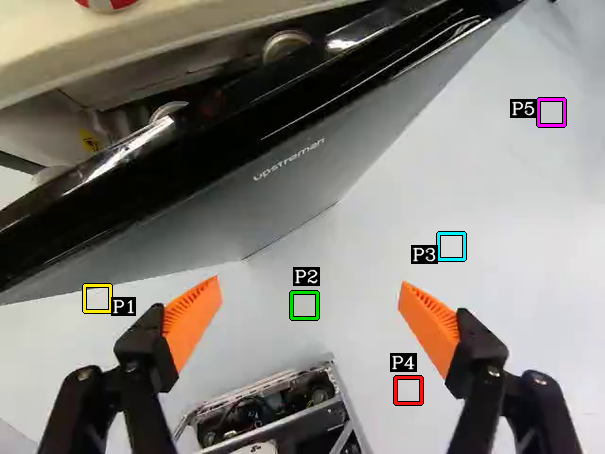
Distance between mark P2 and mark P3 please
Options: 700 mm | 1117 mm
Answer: 700 mm
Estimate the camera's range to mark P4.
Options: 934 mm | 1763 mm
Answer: 934 mm
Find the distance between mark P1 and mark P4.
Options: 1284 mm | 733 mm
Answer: 1284 mm
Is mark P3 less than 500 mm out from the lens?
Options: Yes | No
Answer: No
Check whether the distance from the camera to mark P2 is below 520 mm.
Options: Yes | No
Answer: No
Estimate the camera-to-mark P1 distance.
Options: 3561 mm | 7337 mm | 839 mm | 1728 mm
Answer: 839 mm
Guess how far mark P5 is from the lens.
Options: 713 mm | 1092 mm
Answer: 1092 mm
